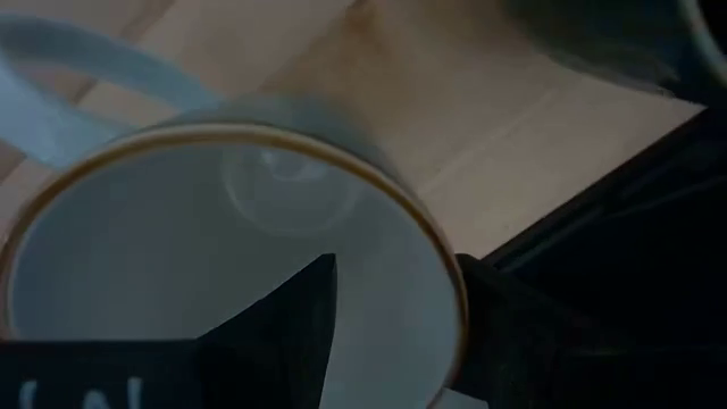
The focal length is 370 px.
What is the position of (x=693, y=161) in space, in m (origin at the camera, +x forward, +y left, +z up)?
(0.199, -0.180, 0.026)

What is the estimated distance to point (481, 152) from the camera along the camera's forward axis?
0.642ft

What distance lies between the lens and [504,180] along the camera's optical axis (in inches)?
8.04

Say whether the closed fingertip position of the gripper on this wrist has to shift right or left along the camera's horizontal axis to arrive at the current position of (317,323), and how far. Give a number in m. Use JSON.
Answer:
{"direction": "left", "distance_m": 0.021}

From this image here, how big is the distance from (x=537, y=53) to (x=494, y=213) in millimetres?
86

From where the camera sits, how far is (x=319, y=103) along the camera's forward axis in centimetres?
17.7

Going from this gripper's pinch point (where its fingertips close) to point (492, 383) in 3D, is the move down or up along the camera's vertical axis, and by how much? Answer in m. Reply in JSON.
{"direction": "down", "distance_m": 0.019}

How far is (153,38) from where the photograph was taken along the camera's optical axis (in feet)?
0.518

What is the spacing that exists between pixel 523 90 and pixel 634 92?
0.060 m

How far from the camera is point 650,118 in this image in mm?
194

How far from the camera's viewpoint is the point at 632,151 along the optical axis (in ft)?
0.663

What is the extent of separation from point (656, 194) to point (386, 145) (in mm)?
158

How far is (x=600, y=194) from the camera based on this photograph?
211 mm

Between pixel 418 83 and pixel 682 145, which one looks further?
pixel 682 145

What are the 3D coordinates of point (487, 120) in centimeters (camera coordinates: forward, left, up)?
(18.8, -6.2, 4.5)

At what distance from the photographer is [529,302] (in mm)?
73

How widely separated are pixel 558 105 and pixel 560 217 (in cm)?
6.7

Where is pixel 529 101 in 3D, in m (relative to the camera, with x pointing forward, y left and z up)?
(0.185, -0.083, 0.054)

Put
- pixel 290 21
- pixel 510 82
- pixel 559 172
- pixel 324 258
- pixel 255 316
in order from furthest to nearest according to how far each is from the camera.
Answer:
pixel 559 172
pixel 510 82
pixel 290 21
pixel 324 258
pixel 255 316

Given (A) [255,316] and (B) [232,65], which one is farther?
(B) [232,65]

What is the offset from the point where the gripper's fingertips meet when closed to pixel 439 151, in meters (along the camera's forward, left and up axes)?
(0.084, -0.028, 0.049)

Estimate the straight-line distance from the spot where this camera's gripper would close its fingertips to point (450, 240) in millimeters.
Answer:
117

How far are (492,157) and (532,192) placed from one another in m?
0.035

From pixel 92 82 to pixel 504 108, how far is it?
19.5cm

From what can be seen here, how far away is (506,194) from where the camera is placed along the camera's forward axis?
20.8cm

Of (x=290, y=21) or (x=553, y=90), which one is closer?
(x=290, y=21)

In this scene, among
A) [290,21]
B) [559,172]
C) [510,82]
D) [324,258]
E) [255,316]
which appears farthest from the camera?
[559,172]
